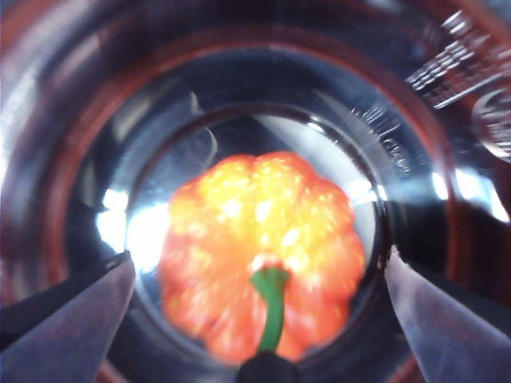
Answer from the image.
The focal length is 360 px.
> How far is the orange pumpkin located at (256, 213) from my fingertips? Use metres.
0.025
